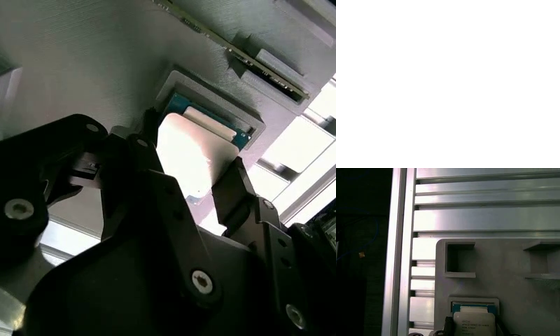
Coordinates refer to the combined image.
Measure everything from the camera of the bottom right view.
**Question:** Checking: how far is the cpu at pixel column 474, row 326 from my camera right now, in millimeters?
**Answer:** 117 mm

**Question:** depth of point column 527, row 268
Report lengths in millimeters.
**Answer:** 166 mm

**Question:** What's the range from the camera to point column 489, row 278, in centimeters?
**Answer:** 16.6 cm

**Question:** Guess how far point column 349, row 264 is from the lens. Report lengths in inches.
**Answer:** 39.9 in

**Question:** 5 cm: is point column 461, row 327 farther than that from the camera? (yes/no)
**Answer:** yes

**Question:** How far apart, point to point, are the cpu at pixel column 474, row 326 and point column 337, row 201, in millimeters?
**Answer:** 1422 mm

